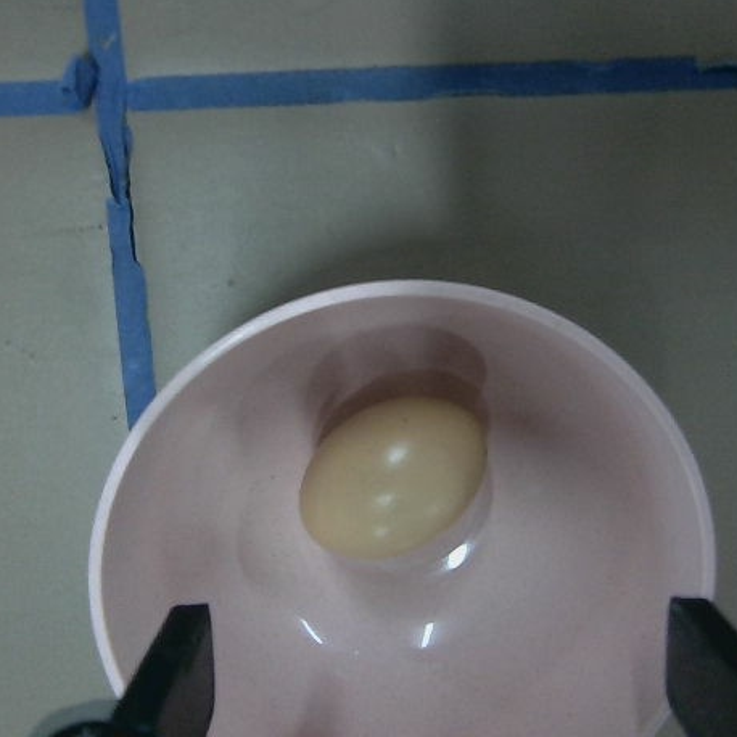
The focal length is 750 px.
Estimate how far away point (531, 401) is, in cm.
21.8
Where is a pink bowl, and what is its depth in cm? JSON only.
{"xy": [523, 625], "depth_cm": 22.4}
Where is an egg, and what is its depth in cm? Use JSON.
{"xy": [395, 475], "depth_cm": 20.5}
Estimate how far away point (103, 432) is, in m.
0.24
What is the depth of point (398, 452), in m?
0.21
